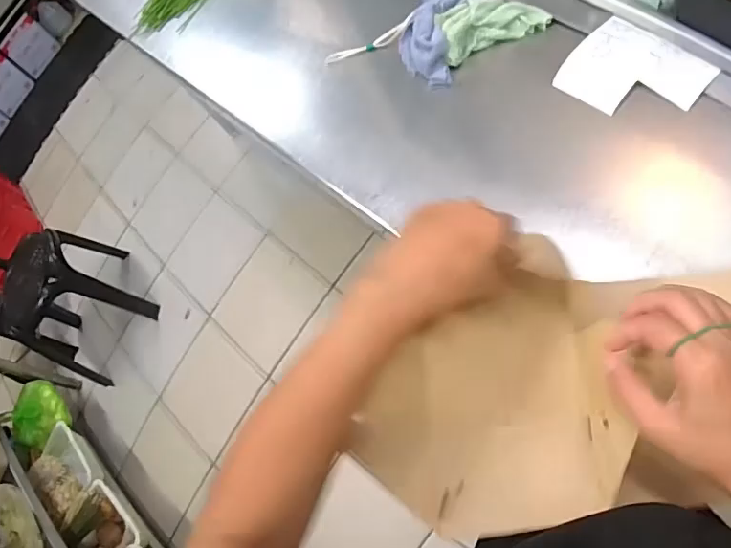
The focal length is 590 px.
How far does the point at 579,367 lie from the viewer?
0.392m

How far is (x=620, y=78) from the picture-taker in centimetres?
56.1

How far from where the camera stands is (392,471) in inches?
17.43

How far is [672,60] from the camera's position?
0.552 m

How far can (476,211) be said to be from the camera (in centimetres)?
38.7

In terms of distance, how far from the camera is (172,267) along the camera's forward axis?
198.5 cm

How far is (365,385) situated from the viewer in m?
0.359

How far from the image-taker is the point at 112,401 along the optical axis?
74.70 inches
